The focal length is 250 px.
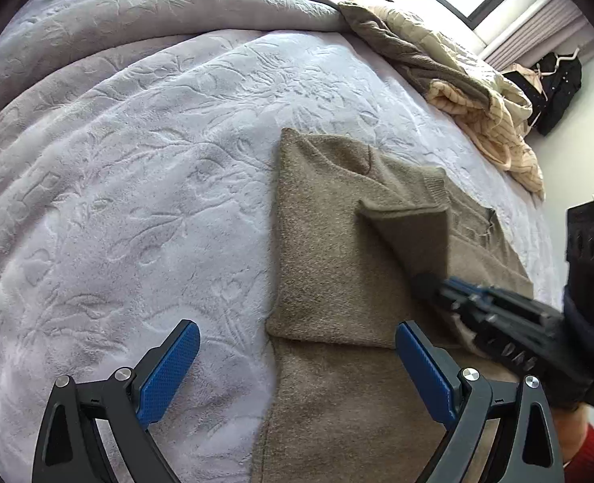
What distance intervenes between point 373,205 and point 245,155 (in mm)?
112

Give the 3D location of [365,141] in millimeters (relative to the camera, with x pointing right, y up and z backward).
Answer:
(75, 111, -249)

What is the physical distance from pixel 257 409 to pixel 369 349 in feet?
0.276

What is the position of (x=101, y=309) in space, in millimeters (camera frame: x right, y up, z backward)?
(-121, -40, -112)

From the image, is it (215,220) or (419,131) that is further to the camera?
(419,131)

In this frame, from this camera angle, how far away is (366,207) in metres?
0.194

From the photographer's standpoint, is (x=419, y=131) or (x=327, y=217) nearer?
(x=327, y=217)

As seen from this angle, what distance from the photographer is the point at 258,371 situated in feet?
0.447

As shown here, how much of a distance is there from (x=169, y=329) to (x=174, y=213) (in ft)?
0.250

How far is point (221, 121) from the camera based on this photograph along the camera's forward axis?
0.627 feet

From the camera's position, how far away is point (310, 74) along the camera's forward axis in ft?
0.839

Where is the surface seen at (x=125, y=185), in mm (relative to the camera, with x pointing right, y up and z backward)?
(-123, 42, -143)

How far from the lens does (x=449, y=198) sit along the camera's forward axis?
0.853 feet

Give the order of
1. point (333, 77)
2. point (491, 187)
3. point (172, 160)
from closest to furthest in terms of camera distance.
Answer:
point (172, 160) < point (333, 77) < point (491, 187)

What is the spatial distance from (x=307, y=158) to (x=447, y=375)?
184mm

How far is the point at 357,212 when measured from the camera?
7.69 inches

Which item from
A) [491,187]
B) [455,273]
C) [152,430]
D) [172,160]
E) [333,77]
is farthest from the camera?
[491,187]

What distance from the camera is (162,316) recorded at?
0.417 feet

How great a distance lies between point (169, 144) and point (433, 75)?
1.628 ft

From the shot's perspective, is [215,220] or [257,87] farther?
[257,87]

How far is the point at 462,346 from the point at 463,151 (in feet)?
1.089

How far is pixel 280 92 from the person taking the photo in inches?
8.96

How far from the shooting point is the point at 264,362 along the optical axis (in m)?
0.140
